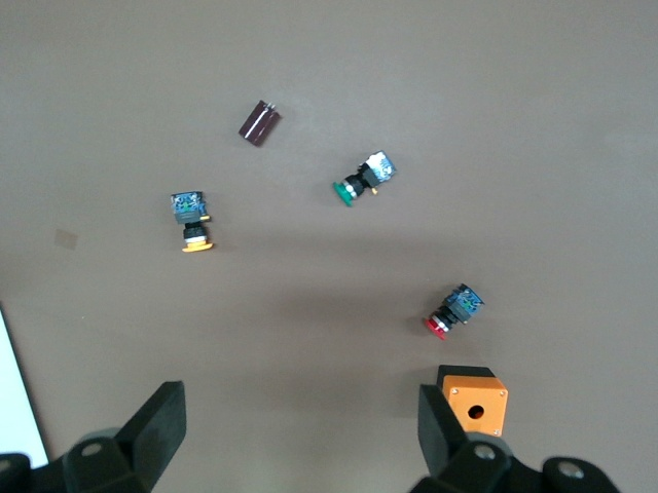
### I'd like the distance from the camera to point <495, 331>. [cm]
57.2 centimetres

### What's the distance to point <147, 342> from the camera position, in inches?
22.9 inches

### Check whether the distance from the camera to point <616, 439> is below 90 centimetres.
yes

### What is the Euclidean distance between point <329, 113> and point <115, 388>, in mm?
512 millimetres

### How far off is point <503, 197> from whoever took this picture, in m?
0.536 metres

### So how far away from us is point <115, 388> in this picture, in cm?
59.6 centimetres

